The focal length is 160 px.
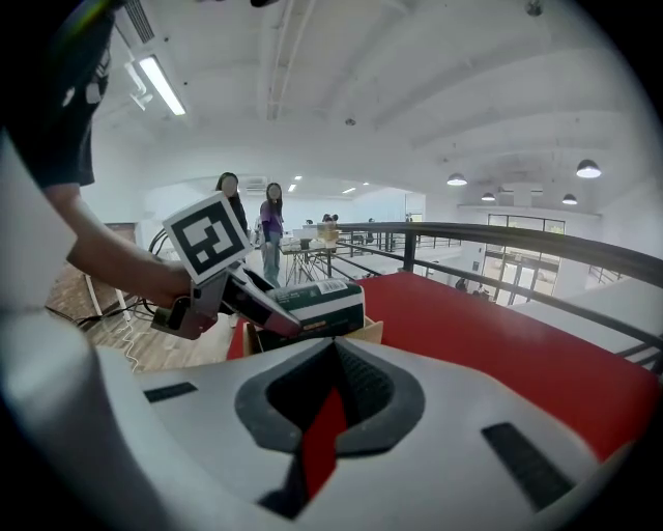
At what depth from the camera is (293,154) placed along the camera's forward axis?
134.12 inches

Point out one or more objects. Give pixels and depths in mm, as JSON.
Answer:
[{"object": "packet", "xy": [322, 303], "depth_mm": 208}, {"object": "container", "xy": [371, 332], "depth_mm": 249}]

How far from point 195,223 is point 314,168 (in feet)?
14.491

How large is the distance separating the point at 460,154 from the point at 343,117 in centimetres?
360.4

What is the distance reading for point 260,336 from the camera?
0.176 metres

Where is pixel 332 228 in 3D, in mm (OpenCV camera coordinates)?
(-10, -370, 1799)

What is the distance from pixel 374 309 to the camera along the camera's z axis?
466 mm

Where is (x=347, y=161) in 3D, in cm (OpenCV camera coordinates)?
(40.5, -273.6, 388.1)

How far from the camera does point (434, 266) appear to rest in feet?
2.618

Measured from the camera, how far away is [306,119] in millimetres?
2922

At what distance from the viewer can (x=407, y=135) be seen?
3437mm

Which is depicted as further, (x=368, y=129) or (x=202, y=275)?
(x=368, y=129)

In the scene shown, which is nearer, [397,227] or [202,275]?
[202,275]

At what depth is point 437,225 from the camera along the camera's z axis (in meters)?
0.725

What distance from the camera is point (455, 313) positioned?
39.6cm

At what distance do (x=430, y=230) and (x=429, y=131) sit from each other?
14.530ft

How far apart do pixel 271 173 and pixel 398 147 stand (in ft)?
12.179

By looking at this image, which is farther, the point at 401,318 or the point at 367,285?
the point at 367,285
